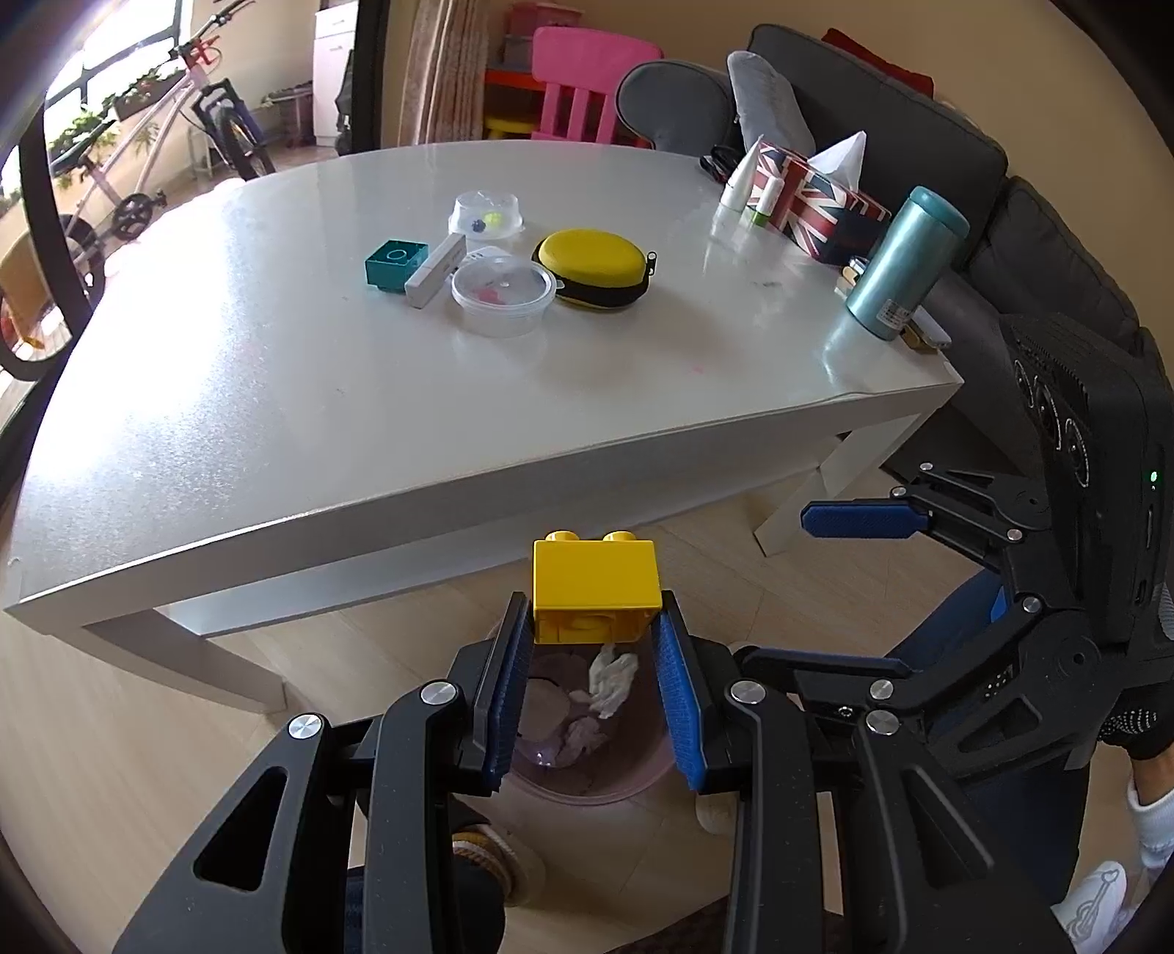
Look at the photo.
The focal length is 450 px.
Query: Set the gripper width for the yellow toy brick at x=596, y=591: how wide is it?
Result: 32 mm
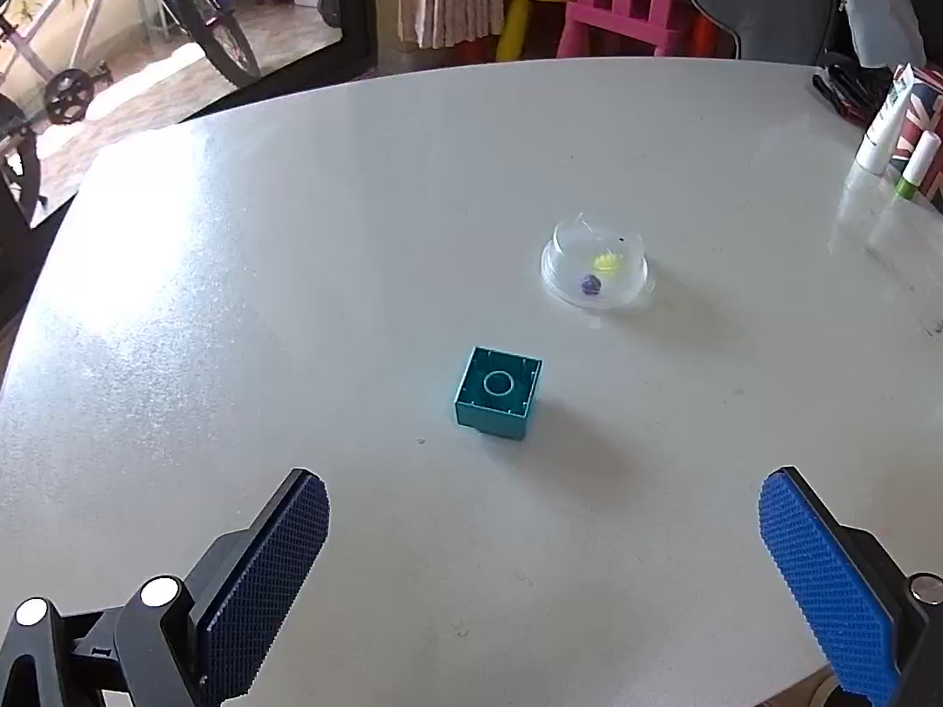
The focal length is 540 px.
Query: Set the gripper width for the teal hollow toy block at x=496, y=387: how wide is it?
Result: 32 mm
